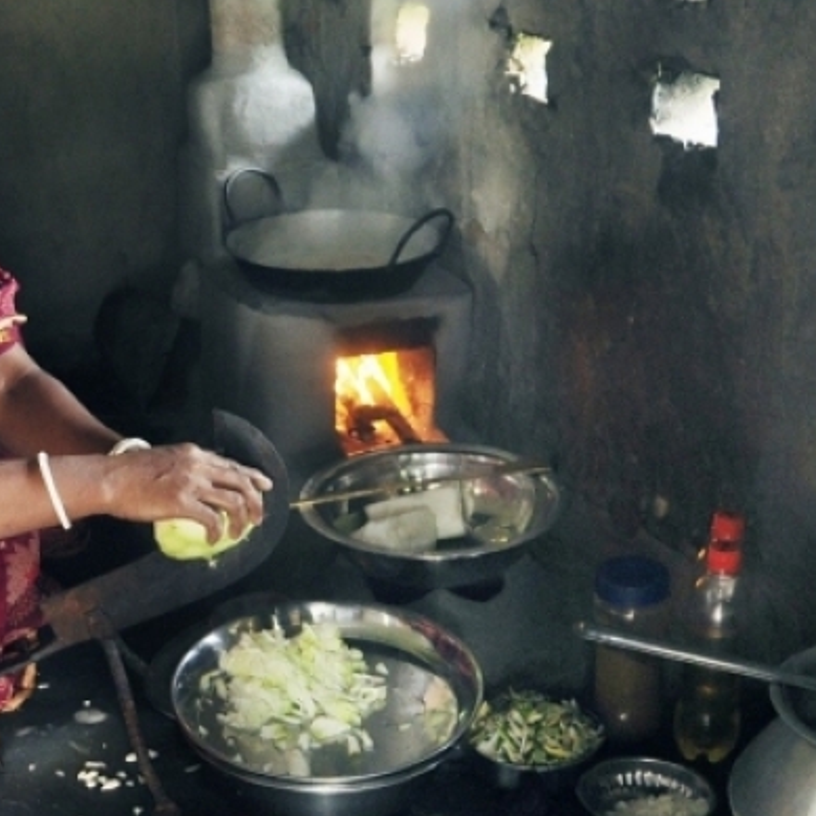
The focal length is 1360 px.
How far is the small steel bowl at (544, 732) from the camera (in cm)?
315.0
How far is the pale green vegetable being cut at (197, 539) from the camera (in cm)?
286.3
